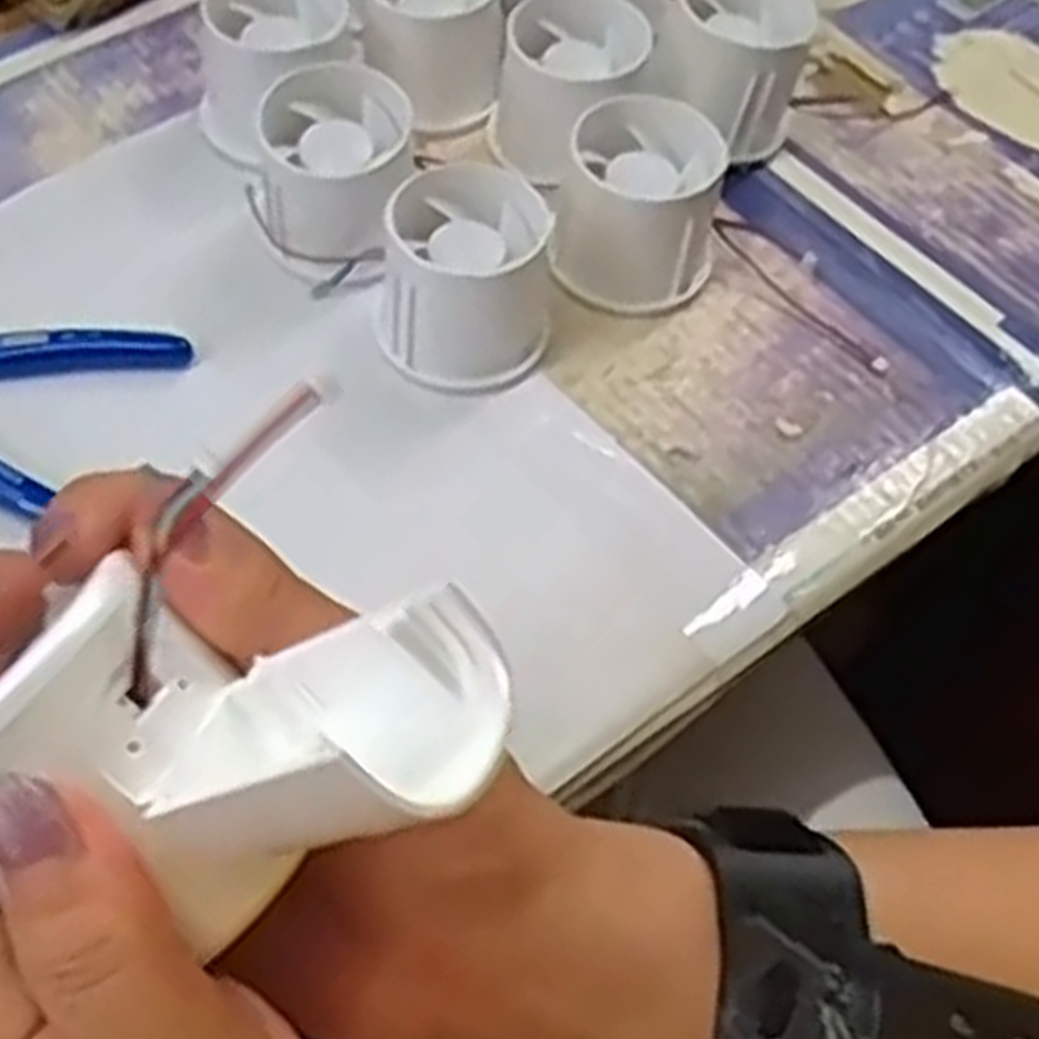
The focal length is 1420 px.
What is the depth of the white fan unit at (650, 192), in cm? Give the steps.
Edges: (638, 94), (638, 317)
Actual size: about 7.5 cm
Apparent size = 317 - 94 = 223 px
Distance = focal length * actual size / apparent size = 1420 * 7.5 / 223 = 47.8 cm
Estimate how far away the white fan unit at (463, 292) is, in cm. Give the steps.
Edges: (463, 160), (463, 394)
Actual size: about 7.5 cm
Apparent size = 394 - 160 = 234 px
Distance = focal length * actual size / apparent size = 1420 * 7.5 / 234 = 45.5 cm
